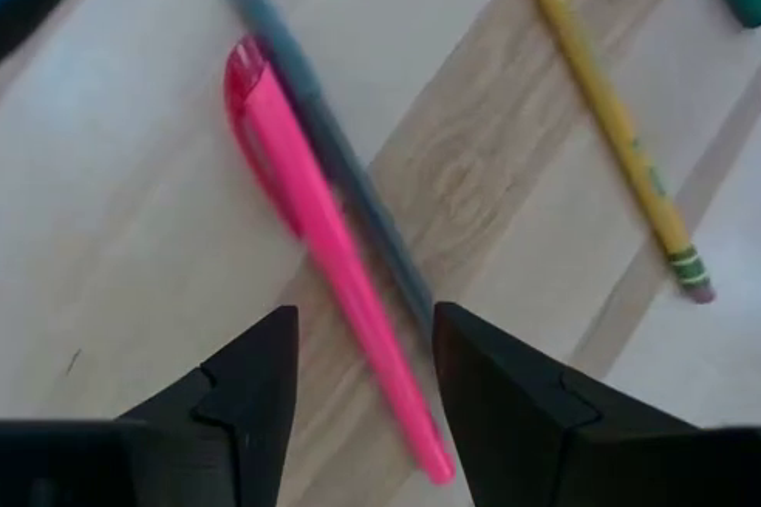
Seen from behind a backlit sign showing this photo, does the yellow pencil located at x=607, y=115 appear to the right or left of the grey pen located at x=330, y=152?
left
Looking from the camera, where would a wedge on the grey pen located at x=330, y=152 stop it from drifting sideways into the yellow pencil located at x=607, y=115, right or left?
right
